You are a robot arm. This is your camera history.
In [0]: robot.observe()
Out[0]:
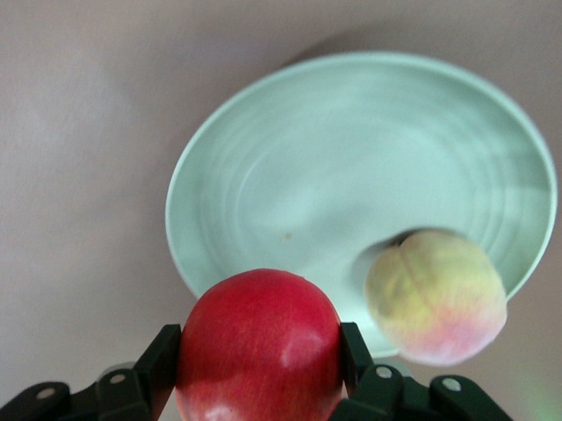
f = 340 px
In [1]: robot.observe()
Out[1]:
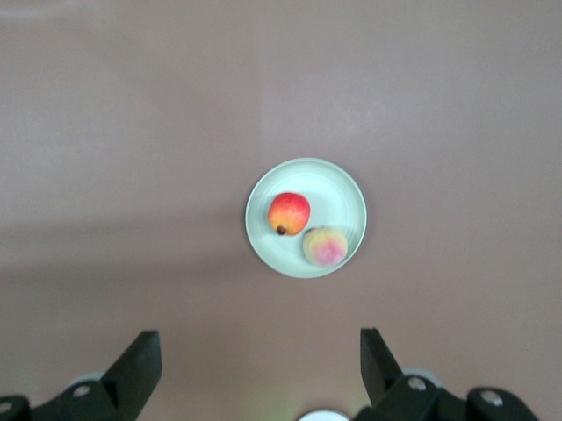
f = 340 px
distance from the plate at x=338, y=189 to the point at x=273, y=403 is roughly 48 cm
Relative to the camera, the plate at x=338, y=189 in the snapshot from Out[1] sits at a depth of 64 cm.
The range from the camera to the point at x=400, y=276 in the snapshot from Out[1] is 67 cm.
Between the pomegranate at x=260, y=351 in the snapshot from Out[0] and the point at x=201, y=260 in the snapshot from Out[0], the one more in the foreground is the pomegranate at x=260, y=351 in the snapshot from Out[0].
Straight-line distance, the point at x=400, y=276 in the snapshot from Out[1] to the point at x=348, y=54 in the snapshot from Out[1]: 43 cm.
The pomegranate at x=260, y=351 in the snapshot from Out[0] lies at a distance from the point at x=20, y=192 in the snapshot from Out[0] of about 22 cm.
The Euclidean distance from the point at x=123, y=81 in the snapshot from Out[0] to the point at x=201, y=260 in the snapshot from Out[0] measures 12 cm.
